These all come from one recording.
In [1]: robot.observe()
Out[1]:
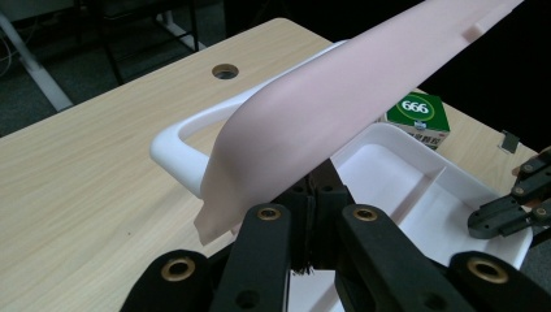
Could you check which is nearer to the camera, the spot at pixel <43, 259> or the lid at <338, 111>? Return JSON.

{"answer": "lid at <338, 111>"}

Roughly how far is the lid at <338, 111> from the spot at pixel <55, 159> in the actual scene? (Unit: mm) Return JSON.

{"answer_mm": 439}

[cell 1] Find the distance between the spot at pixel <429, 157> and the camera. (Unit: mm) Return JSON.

{"answer_mm": 271}

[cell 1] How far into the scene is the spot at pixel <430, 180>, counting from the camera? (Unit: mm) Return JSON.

{"answer_mm": 275}

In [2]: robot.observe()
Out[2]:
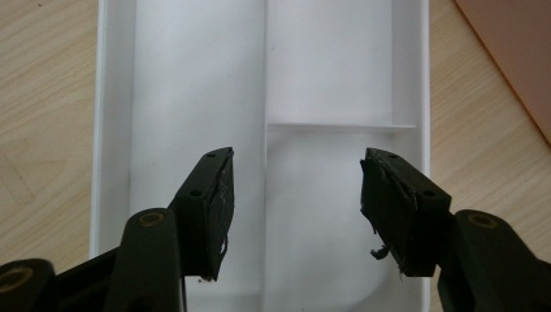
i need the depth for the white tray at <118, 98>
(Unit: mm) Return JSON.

{"answer_mm": 144}

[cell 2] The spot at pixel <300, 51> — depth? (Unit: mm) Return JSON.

{"answer_mm": 163}

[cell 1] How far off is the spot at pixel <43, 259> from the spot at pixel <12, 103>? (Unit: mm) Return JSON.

{"answer_mm": 1417}

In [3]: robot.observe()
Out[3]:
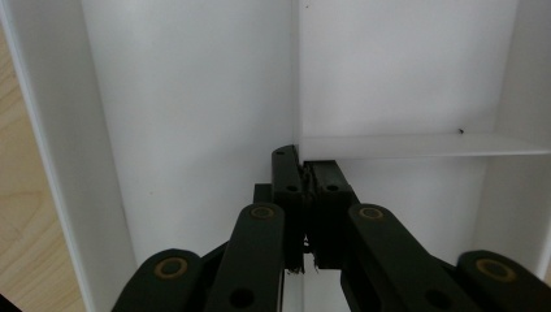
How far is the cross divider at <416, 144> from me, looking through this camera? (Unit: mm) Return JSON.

{"answer_mm": 101}

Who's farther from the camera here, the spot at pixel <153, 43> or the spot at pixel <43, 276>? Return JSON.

{"answer": "spot at pixel <43, 276>"}

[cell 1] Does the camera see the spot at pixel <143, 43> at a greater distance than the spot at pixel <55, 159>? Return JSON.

{"answer": true}

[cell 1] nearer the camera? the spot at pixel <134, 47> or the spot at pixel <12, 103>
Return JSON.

{"answer": "spot at pixel <12, 103>"}

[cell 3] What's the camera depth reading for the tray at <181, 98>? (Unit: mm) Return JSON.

{"answer_mm": 107}

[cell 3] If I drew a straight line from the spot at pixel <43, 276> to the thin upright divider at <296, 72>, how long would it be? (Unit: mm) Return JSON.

{"answer_mm": 153}

